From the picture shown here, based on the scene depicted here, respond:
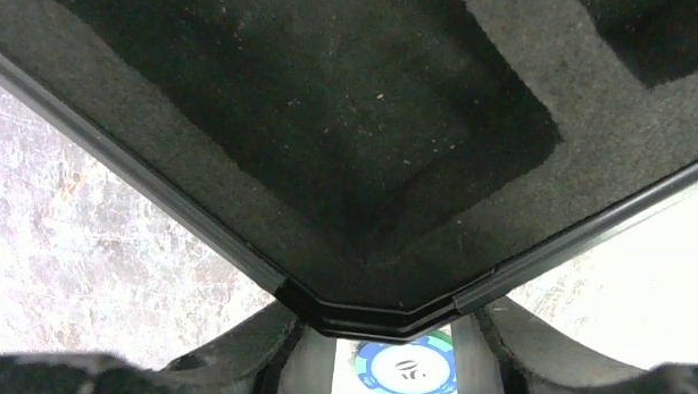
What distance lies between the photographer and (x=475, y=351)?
0.086m

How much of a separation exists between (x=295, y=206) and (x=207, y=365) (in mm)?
27

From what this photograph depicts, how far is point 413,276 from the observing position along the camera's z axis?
86 millimetres

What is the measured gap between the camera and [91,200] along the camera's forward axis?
0.508 feet

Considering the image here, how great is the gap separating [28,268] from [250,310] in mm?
75

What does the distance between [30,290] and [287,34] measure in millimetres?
150

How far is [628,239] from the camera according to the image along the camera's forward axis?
0.133m

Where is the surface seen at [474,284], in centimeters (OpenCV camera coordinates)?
(2.2, 1.5, 8.4)

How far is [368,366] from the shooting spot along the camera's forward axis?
0.175 metres

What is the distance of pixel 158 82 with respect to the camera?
74 mm

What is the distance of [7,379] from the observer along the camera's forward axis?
35mm

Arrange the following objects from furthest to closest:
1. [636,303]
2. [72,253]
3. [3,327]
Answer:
[3,327] → [72,253] → [636,303]

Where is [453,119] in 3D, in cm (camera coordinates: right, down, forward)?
(2.0, -1.4, 9.1)

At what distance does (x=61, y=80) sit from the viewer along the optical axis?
0.074 m

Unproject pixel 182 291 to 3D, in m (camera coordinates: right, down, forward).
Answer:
(-0.055, 0.032, 0.172)

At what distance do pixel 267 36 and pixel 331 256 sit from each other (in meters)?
0.040

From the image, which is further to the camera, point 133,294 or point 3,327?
point 3,327

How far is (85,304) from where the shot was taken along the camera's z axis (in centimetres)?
18.3

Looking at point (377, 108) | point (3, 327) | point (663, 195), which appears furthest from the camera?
point (3, 327)

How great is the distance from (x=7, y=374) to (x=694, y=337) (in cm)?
18.3

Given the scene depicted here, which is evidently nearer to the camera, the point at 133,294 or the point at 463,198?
the point at 463,198

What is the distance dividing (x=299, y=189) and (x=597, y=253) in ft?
0.323

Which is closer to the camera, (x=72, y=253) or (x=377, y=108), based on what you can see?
(x=377, y=108)
